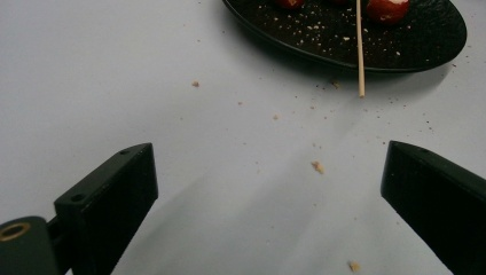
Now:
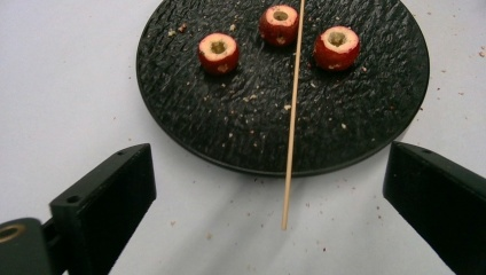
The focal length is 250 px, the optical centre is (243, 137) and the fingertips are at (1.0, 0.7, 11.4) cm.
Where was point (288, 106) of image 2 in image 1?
[347, 38]
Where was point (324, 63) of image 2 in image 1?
[378, 14]
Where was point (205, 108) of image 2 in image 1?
[276, 24]
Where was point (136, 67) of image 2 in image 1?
out of view
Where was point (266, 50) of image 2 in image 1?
[324, 4]
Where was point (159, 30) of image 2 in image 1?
out of view
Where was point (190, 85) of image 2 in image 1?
[262, 8]
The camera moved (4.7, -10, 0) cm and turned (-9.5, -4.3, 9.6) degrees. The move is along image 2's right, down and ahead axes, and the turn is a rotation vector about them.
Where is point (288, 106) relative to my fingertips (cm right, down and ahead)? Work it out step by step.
Same point in image 1: (347, 38)
Lens distortion: small
With the camera's turn undone = (347, 38) rotated by (9.5, 4.3, -9.6) degrees = (356, -39)
Disparity in y = -39 − 106 = -145 px
Pixels from centre = -39 − 137 = -176 px
Depth = (focal length × move down − pixels from centre × move ahead) ÷ disparity = (250 × (-10) − (-176) × 0) ÷ (-145) = (-2500 − 0) ÷ (-145) = -2500 ÷ (-145) = 17.2 cm
Right of the camera = (x − centre x) × depth ÷ focal length = (288 − 243) × 17.2 ÷ 250 = 3.1 cm
Down from the camera = (y − centre y) × depth ÷ focal length = (106 − 137) × 17.2 ÷ 250 = -2.1 cm
From the fingertips = (right, down, depth) − fingertips = (3.1, -2.1, 17.2) − (1.0, 0.7, 11.4) = (2.1, -2.8, 5.8) cm
Is that point where the fingertips would close? no
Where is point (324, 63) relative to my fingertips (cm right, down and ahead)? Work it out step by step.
Same point in image 1: (378, 14)
Lens distortion: small
With the camera's turn undone = (378, 14) rotated by (9.5, 4.3, -9.6) degrees = (391, -77)
Disparity in y = -77 − 63 = -140 px
Pixels from centre = -77 − 137 = -214 px
Depth = (focal length × move down − pixels from centre × move ahead) ÷ disparity = (250 × (-10) − (-214) × 0) ÷ (-140) = (-2500 − 0) ÷ (-140) = -2500 ÷ (-140) = 17.9 cm
Right of the camera = (x − centre x) × depth ÷ focal length = (324 − 243) × 17.9 ÷ 250 = 5.8 cm
Down from the camera = (y − centre y) × depth ÷ focal length = (63 − 137) × 17.9 ÷ 250 = -5.3 cm
From the fingertips = (right, down, depth) − fingertips = (5.8, -5.3, 17.9) − (1.0, 0.7, 11.4) = (4.8, -6.0, 6.5) cm
Is that point where the fingertips would close? no
